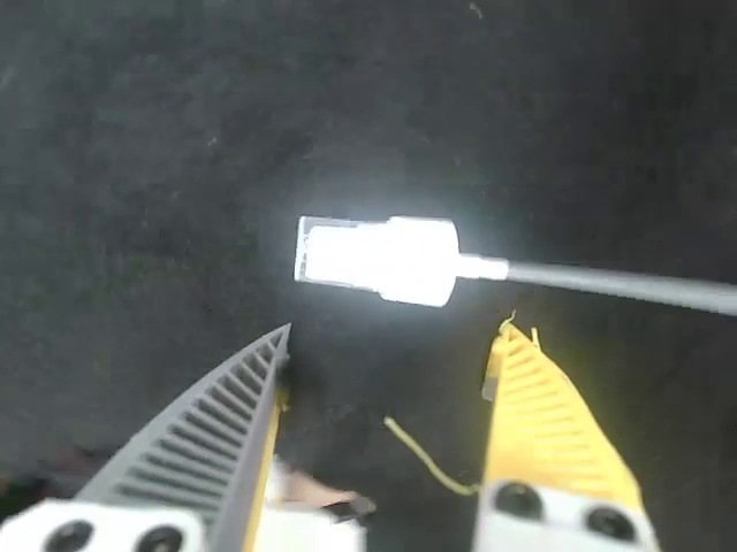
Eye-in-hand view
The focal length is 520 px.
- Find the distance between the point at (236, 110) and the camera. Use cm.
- 13.2cm
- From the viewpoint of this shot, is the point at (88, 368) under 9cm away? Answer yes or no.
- no
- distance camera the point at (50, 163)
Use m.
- 0.139m
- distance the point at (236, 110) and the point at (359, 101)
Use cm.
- 3.1cm
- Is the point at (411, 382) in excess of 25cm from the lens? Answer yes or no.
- no
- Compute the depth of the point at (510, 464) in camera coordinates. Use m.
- 0.088m
